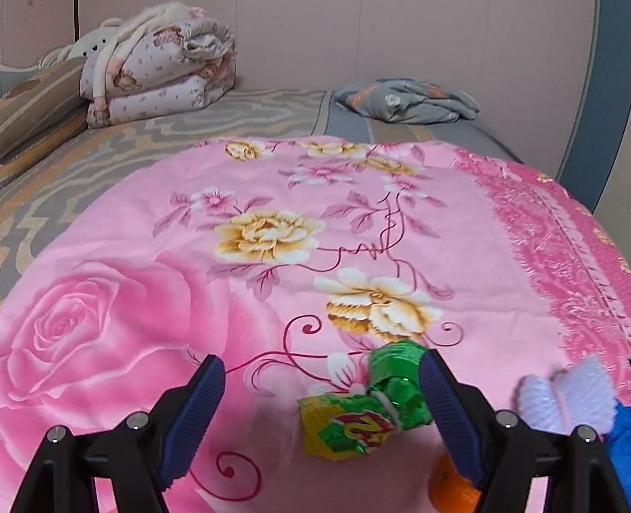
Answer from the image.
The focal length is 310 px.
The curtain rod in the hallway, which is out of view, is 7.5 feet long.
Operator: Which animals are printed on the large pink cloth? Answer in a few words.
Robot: None, it's printed with flowers
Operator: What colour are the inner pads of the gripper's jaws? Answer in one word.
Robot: Blue
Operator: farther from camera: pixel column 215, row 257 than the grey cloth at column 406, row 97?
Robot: No.
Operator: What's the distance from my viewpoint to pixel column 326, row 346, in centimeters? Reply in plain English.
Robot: From where the picture was taken, pixel column 326, row 346 is about 21.4 cm away.
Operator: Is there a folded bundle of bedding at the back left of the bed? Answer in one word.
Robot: Yes
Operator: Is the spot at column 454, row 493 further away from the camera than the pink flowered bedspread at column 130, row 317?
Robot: No.
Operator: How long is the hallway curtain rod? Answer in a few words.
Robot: 7.5 feet
